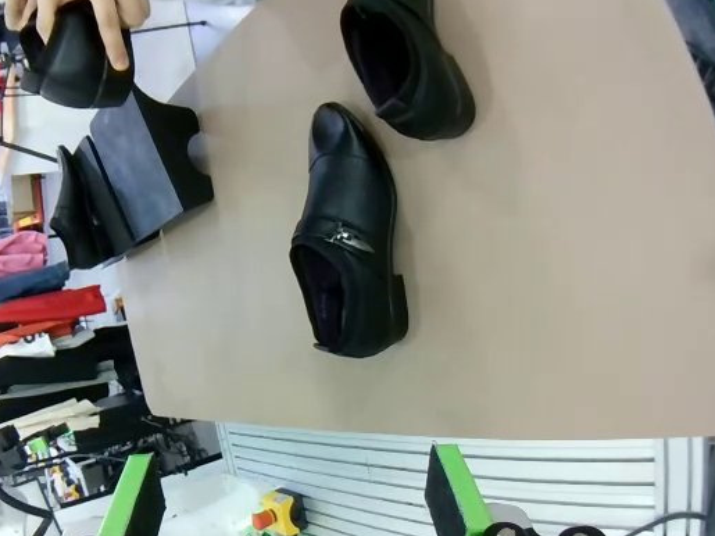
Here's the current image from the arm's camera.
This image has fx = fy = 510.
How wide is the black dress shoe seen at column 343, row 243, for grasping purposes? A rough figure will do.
10 cm
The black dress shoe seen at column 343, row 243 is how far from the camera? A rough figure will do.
48 cm
